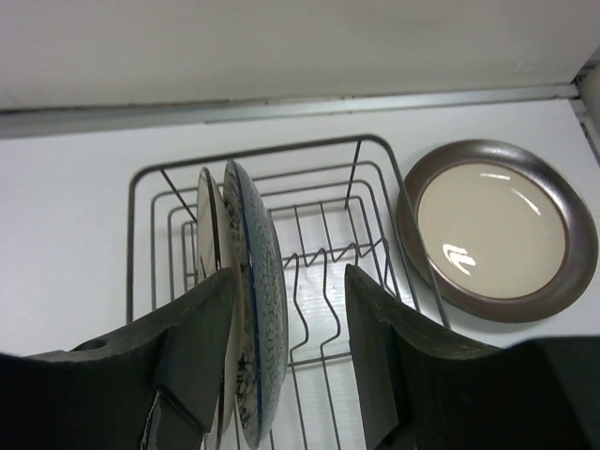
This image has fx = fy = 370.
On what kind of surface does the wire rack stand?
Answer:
A plain white surface
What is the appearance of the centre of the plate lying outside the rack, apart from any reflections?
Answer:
The centre is plain and cream-coloured, without any visible pattern.
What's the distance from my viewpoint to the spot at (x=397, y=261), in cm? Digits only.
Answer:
42.4
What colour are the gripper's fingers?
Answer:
Black
